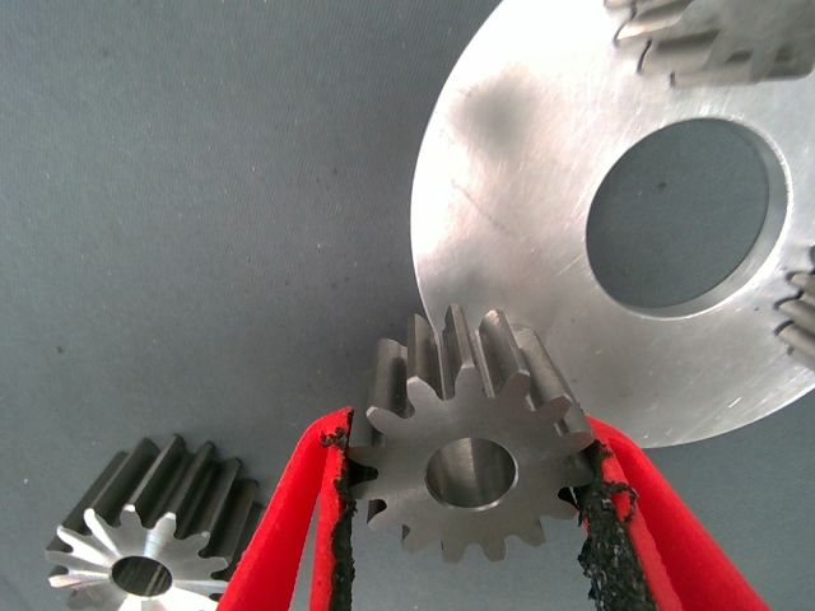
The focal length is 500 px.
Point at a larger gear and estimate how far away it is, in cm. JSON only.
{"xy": [446, 387], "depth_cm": 8.1}
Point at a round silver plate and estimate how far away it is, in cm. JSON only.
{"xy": [541, 107], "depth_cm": 11.4}
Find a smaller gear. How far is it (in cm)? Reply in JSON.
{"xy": [154, 540], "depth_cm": 13.1}
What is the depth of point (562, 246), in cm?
12.7
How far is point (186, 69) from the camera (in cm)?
11.4
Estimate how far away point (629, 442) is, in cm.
8.4
